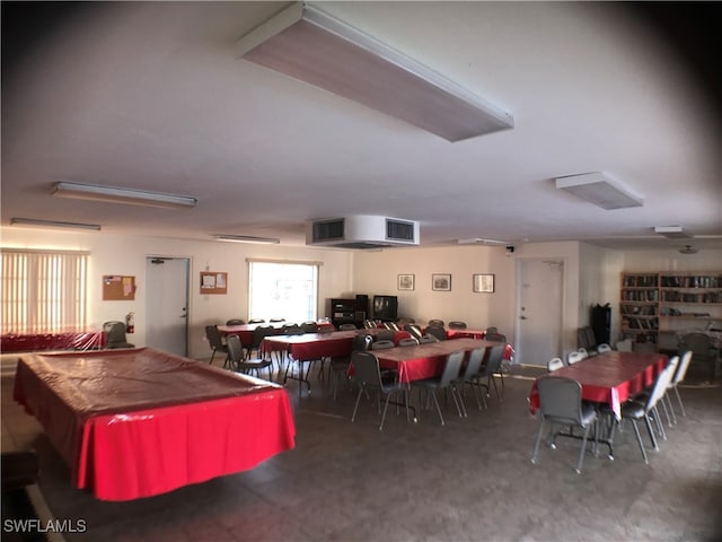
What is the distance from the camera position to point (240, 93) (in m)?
2.08

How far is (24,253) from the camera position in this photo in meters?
7.57

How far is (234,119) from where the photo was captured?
239 cm

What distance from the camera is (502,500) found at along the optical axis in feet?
11.2

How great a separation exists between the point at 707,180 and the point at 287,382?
6.04m

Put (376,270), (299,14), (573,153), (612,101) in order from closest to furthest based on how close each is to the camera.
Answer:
(299,14), (612,101), (573,153), (376,270)

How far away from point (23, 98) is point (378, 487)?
340 centimetres

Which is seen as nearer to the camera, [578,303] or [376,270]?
[578,303]

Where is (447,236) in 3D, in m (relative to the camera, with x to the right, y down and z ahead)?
(1.53, -0.61, 8.08)

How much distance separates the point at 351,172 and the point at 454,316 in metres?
7.64

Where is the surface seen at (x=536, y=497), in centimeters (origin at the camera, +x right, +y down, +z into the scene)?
(134, 173, 349)

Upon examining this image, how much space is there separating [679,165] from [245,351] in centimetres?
839

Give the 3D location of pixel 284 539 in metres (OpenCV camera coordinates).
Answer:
(-0.48, 1.69, 2.87)

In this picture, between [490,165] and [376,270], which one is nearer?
[490,165]

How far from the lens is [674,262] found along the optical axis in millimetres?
10047

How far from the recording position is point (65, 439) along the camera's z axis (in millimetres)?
3105

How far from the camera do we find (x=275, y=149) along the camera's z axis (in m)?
2.93

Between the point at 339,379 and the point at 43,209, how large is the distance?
14.5ft

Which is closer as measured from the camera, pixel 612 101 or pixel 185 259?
pixel 612 101

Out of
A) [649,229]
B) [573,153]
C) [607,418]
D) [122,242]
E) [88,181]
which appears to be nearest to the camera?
[573,153]

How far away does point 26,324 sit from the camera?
758cm

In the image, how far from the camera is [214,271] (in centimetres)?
990

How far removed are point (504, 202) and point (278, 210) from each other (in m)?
2.55
